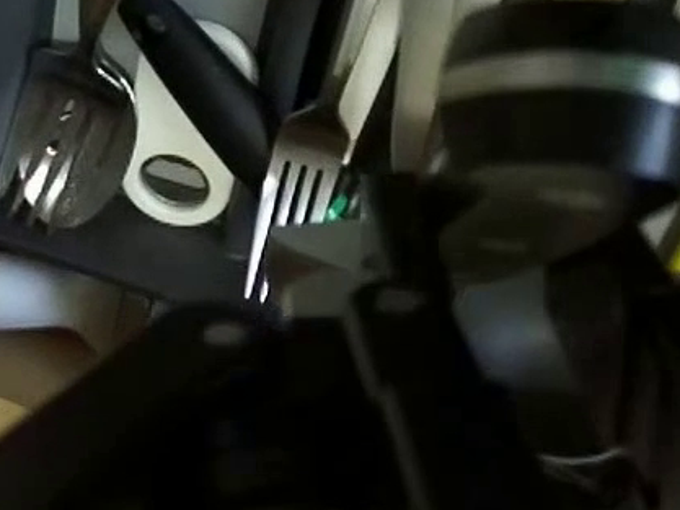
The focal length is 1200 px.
(1) How much is the distance from the point at (52,204) to the point at (483,113) in centimetres? Digits only.
Solution: 37.5
(2) Looking at this photo, what's the depth of the point at (468,194) in centimetres? Digits only.
Solution: 14.5
(3) distance from camera to the point at (657,432) in centimetres? Digits only.
Solution: 13.2
(4) Report the point-to-point distance between the point at (436,189) and the point at (657,432). Use centimetres. Digits only.
Solution: 3.8
(5) distance from camera to the point at (52,204) in centimetres? Digits only.
Solution: 49.1
(6) The point at (483,113) closer than the point at (7,116)? Reply YES or NO.
Solution: YES.
(7) What's the distance between the point at (7,116) and the point at (468,194) in centimetres? Digits only.
Solution: 35.7
(8) What's the depth of the point at (436,189) in this frame in centimetres? Digits only.
Solution: 14.9
